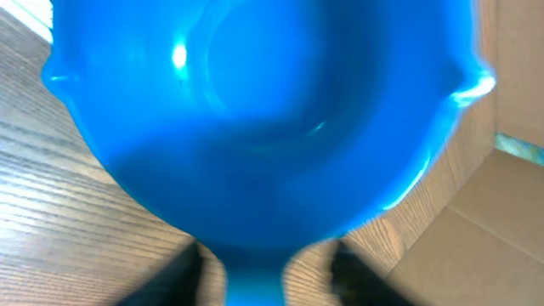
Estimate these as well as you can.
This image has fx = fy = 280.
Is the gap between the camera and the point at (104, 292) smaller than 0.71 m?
Yes.
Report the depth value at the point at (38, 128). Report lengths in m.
0.203 m.
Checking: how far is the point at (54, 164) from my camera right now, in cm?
21.8 cm.
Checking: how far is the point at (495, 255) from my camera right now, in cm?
66.2 cm.
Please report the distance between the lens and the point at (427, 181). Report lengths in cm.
62.4 cm.
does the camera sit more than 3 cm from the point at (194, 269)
Yes.
